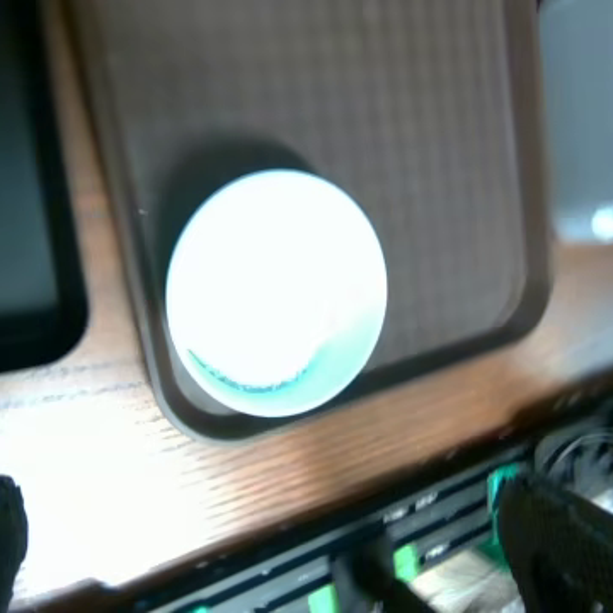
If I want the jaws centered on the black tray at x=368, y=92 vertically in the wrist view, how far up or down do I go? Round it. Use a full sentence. In the gripper's frame, the black tray at x=368, y=92 sits relative to its pointing line, up or down, at 4 cm up.
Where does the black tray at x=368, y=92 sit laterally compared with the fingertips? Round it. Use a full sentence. The horizontal offset in the image from the tool tip to the black tray at x=368, y=92 is 7 cm right.
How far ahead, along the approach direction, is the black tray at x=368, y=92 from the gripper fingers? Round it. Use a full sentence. In the gripper's forward direction, the gap from the tips to the black tray at x=368, y=92 measures 29 cm.
